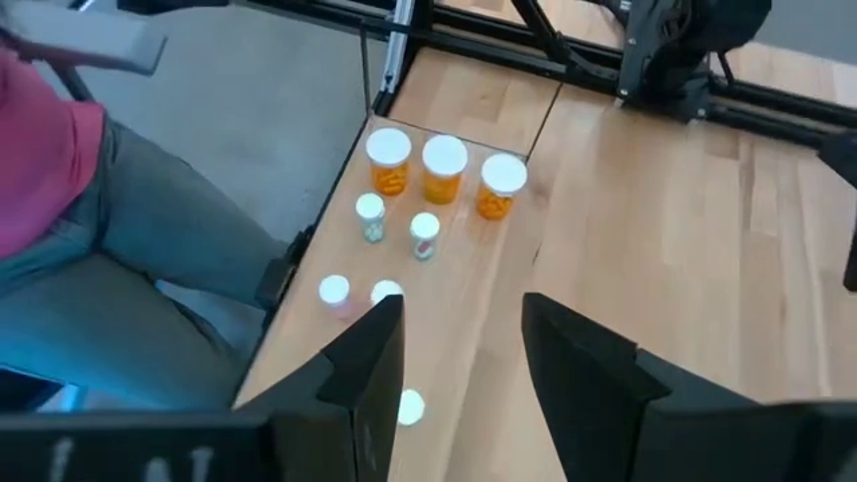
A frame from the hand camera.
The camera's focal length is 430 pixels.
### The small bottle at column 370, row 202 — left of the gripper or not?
yep

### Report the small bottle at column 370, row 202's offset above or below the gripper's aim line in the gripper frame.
down by 5.8 centimeters

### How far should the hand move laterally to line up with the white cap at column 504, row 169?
right by 6.2 centimeters

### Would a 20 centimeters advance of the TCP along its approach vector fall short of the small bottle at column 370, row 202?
yep

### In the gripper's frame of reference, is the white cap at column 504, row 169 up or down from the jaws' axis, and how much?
down by 3.1 centimeters

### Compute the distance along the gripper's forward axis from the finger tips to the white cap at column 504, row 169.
roughly 33.3 centimeters

